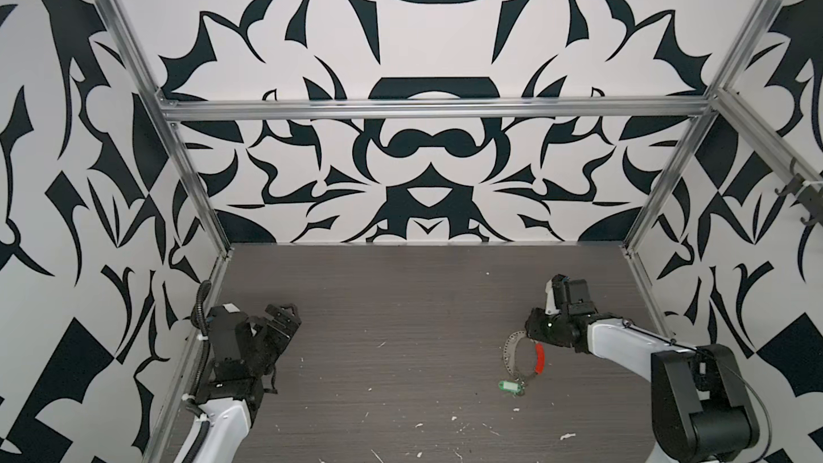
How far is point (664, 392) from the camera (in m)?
0.517
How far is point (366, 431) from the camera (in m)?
0.898
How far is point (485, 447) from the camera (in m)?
0.875
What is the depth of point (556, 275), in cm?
91.8
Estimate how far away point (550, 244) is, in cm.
126.3
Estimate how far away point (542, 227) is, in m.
1.252
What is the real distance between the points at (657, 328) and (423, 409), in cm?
62.8
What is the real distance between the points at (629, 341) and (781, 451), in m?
0.441
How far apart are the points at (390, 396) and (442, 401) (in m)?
0.113
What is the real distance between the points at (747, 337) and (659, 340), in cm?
42.6
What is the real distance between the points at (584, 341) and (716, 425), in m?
0.249
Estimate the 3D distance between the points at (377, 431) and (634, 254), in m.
0.913
